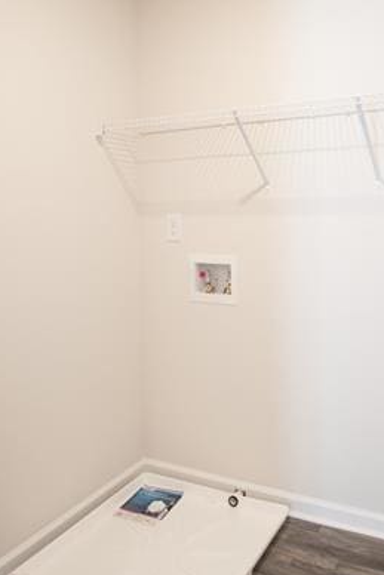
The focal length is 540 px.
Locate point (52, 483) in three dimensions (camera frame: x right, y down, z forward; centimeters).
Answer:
(-56, 78, 241)

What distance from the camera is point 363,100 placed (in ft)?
6.57

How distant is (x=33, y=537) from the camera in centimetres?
233

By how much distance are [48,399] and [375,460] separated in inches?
53.6

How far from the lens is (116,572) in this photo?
84.9 inches

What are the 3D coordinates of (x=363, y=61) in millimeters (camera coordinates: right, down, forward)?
(702, -923, 2073)

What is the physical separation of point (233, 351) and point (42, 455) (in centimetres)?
90

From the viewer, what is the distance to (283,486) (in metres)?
2.54

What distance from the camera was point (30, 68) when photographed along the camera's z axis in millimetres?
2097

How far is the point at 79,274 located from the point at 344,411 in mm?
1273

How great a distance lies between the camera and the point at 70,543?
7.64ft

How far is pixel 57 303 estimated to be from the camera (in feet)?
7.66

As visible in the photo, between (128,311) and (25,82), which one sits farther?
(128,311)

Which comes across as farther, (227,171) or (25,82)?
(227,171)

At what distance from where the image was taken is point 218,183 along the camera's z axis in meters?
2.50

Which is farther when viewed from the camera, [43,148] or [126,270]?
[126,270]

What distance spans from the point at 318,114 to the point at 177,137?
2.38 feet

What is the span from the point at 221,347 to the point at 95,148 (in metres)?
1.09

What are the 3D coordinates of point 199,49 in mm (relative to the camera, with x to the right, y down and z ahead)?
(35, -1130, 2452)

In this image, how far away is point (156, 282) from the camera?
277 cm

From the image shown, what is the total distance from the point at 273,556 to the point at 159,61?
7.31ft
